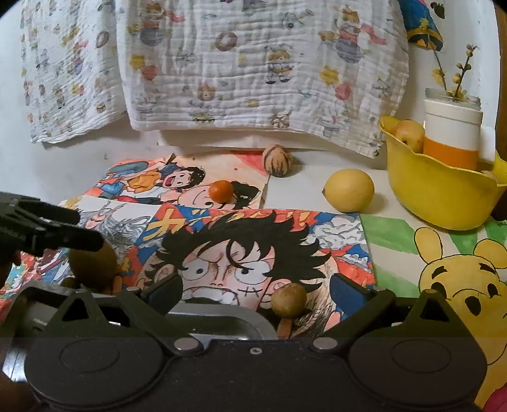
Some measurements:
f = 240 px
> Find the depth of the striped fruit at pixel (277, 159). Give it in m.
0.360 m or so.
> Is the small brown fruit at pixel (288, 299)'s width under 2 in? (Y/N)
Y
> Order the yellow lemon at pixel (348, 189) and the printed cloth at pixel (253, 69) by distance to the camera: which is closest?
The yellow lemon, by the look of it.
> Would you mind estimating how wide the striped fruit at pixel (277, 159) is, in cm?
The striped fruit at pixel (277, 159): about 4.6 cm.
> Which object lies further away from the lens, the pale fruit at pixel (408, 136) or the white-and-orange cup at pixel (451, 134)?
Probably the pale fruit.
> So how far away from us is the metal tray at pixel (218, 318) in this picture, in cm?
It's 16.4 cm away.
